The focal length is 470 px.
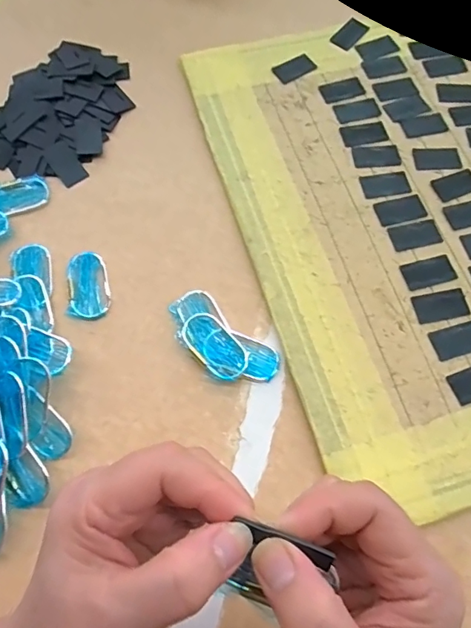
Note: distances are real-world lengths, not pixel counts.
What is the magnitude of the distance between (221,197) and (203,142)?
64 millimetres

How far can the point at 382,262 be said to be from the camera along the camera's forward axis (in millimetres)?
384

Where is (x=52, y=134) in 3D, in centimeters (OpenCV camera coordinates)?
(-16.8, -16.6, 43.2)

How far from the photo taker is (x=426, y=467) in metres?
0.319

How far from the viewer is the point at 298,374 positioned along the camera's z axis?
1.135 ft

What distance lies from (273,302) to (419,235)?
5.43 inches

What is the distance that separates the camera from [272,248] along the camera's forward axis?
0.388 metres

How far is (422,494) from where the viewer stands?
0.312m

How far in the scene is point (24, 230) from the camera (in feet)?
1.323

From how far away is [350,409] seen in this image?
0.334 m

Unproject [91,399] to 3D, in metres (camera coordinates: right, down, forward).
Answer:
(-0.107, 0.063, 0.346)

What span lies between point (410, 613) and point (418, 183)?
1.117 ft

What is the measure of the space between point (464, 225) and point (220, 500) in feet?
1.064

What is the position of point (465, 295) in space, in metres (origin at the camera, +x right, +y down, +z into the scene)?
(0.183, -0.015, 0.372)

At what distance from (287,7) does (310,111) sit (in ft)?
0.703

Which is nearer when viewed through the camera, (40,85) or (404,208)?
(404,208)

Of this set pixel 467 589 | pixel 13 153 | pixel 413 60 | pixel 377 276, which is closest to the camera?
pixel 467 589

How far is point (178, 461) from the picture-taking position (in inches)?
7.56

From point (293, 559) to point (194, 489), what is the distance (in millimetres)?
46

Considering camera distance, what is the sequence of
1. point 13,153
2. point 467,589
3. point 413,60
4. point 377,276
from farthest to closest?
point 413,60 → point 13,153 → point 377,276 → point 467,589

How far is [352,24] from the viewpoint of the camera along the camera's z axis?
1.599ft

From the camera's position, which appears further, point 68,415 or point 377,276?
point 377,276

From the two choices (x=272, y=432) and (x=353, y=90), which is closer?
(x=272, y=432)
